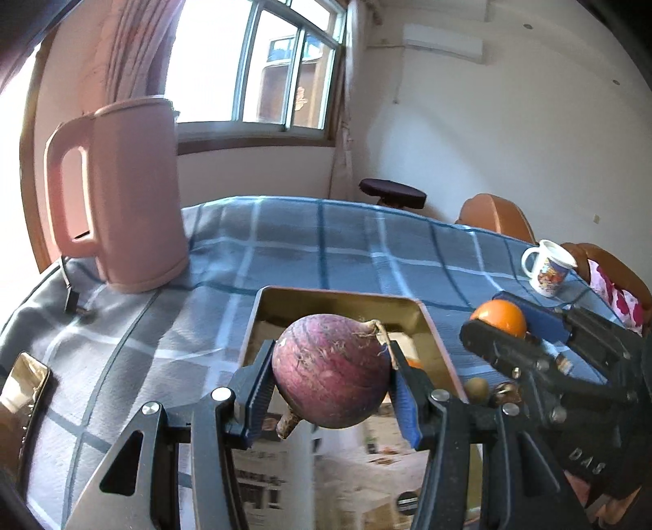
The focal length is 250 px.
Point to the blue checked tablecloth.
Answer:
[366, 253]

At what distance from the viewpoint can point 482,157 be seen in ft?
6.23

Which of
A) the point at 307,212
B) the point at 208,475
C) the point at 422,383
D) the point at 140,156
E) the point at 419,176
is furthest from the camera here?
the point at 419,176

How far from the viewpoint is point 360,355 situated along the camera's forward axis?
0.280 feet

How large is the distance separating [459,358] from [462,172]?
2.48m

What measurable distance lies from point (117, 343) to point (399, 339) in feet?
0.92

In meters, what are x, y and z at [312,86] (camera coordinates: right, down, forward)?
(-0.138, -1.718, 1.719)

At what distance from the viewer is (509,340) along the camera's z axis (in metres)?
0.09

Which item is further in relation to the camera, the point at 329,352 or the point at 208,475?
the point at 329,352

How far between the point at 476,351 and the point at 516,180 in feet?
8.82

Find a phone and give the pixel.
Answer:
(24, 387)

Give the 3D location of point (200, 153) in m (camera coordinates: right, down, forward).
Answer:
(-0.609, -0.609, 0.968)

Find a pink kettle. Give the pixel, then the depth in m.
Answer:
(122, 195), 0.192 m

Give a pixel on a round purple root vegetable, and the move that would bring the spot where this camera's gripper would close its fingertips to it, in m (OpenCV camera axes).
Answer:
[331, 371], offset (0.001, -0.004, -0.049)

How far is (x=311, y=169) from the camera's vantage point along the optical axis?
199.9 centimetres

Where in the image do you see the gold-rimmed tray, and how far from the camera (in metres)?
(338,295), 0.225 metres

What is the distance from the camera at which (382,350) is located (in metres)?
0.09

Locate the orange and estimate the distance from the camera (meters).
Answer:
(499, 318), 0.107 meters

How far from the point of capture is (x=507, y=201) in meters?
1.25

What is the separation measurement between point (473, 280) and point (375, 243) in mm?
184

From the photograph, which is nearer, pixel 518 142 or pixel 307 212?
pixel 307 212

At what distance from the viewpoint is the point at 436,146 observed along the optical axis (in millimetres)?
2061

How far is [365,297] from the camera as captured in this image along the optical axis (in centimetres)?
22.7
